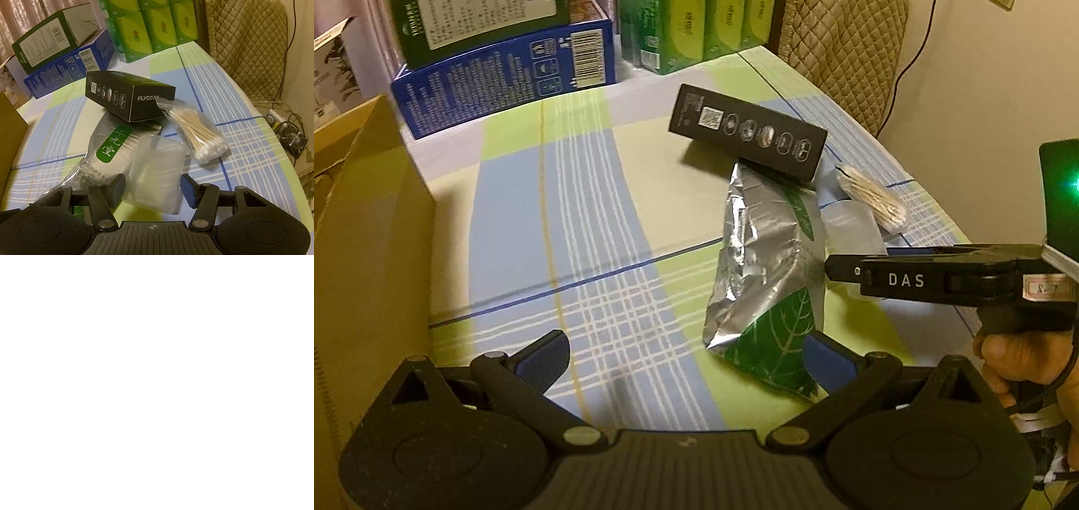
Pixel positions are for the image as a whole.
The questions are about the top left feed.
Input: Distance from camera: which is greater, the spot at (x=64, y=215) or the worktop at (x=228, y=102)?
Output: the worktop at (x=228, y=102)
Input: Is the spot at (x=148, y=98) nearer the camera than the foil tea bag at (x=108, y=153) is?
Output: nope
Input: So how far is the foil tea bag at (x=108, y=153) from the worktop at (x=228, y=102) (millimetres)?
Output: approx. 192 millimetres
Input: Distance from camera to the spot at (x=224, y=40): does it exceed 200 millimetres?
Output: yep
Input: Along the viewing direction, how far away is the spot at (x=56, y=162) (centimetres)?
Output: approx. 22.5 centimetres
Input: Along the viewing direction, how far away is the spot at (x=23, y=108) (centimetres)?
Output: approx. 42.1 centimetres
